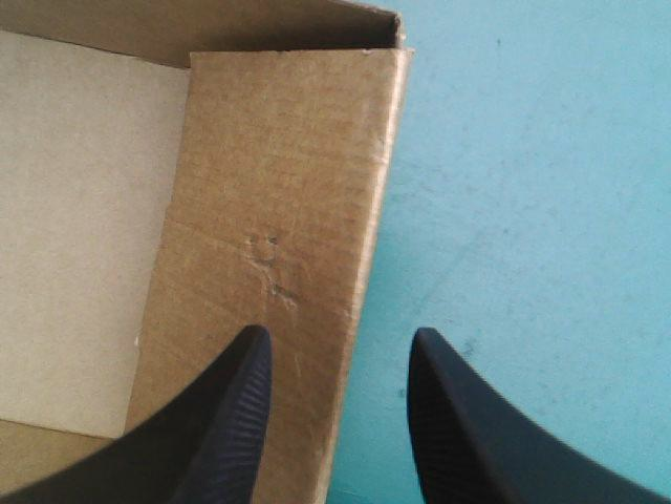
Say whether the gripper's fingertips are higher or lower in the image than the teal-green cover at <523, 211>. lower
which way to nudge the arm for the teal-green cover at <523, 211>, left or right right
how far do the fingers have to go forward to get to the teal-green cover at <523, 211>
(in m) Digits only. 0.123
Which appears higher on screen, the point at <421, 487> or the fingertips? the fingertips
